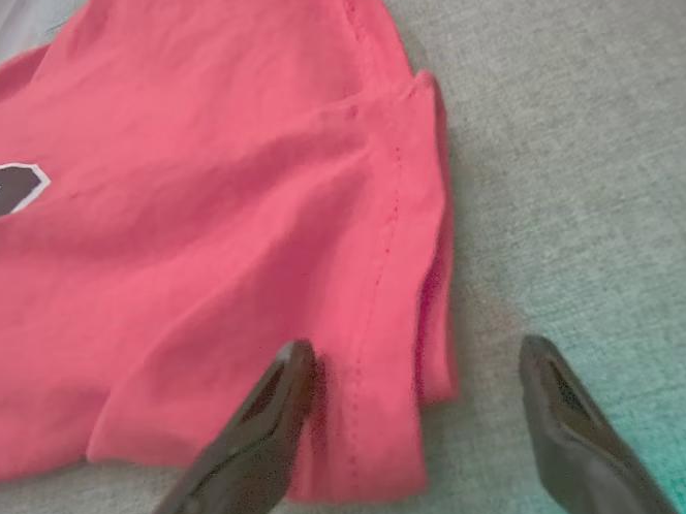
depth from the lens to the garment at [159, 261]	14.6 centimeters.
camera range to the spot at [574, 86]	12.7 centimeters.
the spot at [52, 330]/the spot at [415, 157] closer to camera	The spot at [415, 157].
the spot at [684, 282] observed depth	9.0 centimeters.
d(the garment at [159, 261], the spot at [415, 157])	7.5 centimeters.
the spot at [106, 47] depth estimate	23.2 centimeters.
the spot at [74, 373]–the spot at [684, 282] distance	14.0 centimeters.
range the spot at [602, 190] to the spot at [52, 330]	14.3 centimeters.
